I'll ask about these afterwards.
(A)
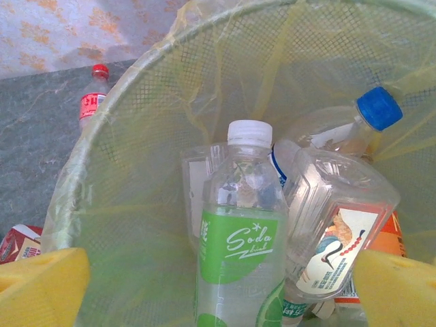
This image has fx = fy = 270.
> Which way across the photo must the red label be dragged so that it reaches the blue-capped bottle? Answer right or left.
right
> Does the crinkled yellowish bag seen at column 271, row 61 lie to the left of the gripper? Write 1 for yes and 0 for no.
0
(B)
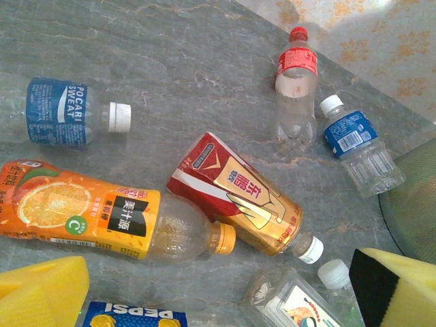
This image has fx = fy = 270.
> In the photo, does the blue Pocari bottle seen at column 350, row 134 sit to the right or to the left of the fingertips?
right
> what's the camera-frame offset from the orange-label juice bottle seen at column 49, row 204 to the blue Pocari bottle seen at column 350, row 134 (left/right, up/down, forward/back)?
12.6 inches right, 2.9 inches up, 7.0 inches forward
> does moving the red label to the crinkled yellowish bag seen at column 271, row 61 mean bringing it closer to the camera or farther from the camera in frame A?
closer
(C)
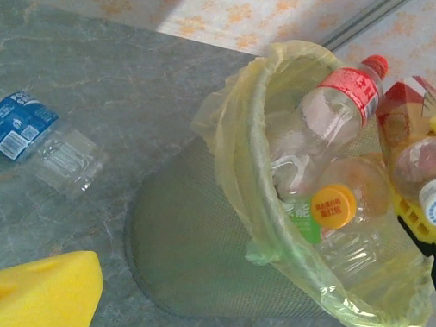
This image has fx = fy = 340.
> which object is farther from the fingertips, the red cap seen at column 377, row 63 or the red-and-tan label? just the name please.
the red cap
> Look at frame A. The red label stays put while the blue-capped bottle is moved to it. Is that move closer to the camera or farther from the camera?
farther
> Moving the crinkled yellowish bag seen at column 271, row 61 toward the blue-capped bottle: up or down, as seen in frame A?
down
